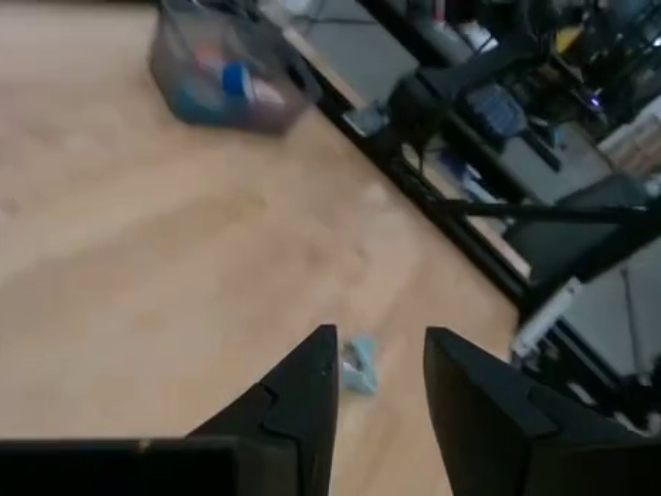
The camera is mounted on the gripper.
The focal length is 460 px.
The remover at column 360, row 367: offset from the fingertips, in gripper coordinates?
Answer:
right: 14 millimetres, down: 199 millimetres, forward: 292 millimetres
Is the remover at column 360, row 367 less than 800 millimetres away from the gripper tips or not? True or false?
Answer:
true
